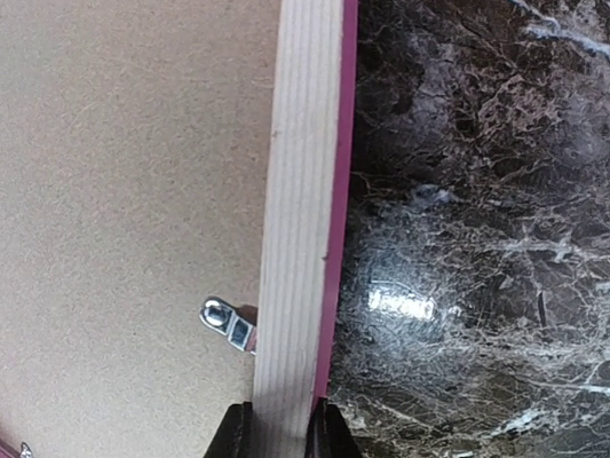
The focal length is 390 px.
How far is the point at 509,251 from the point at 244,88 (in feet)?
0.361

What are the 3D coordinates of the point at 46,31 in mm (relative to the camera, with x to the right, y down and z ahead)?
(-110, -85, 128)

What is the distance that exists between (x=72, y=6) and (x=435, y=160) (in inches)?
6.23

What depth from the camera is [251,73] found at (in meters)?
0.111

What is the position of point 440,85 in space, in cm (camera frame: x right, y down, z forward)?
(4.6, -4.8, 12.1)

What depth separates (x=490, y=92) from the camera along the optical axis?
0.117 metres

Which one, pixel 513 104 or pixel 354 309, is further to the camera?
pixel 354 309

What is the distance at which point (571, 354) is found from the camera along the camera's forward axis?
0.140 meters

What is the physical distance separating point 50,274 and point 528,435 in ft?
0.775

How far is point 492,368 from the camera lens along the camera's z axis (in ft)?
0.498

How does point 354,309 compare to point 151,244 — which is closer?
point 151,244

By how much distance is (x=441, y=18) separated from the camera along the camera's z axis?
0.113m

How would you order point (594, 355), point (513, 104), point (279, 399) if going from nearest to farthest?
point (279, 399) → point (513, 104) → point (594, 355)

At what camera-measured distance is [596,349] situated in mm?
136

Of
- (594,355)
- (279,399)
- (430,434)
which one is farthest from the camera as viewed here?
(430,434)

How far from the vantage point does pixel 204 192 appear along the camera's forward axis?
11.8 cm

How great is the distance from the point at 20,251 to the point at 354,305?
0.147 m

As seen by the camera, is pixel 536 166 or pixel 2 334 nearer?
pixel 536 166

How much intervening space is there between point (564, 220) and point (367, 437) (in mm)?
141

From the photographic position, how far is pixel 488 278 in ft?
0.458

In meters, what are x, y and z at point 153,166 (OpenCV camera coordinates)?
(-0.049, -0.020, 0.121)

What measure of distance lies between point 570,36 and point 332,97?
102 millimetres

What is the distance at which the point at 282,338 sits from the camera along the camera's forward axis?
0.247ft
